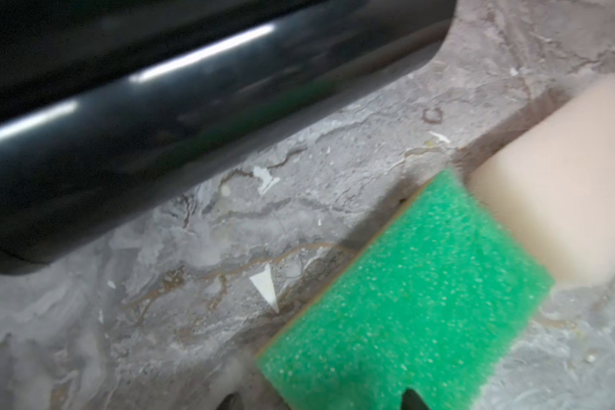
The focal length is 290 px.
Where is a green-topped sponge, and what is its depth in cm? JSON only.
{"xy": [415, 322], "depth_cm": 11.3}
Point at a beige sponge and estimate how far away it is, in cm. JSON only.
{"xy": [582, 186], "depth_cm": 13.8}
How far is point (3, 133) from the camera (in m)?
0.067
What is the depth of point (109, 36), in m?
0.070
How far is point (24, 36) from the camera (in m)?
0.063
